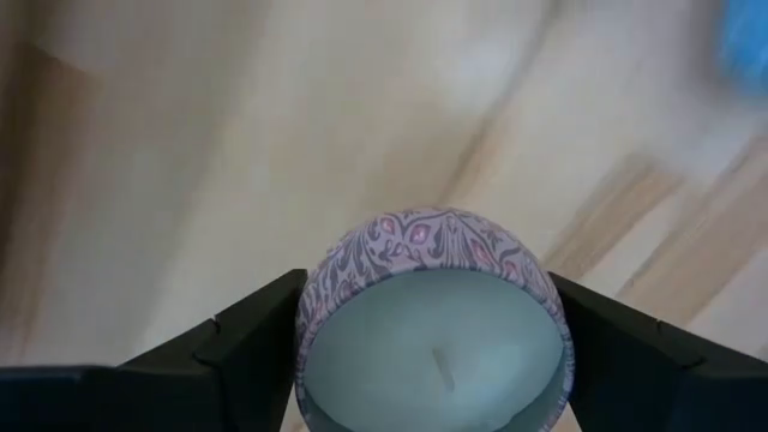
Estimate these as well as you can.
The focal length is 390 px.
Is the gap between the fingertips and the patterned candle at <435, 324> smaller than 1.3 centimetres? (Y/N) Answer: N
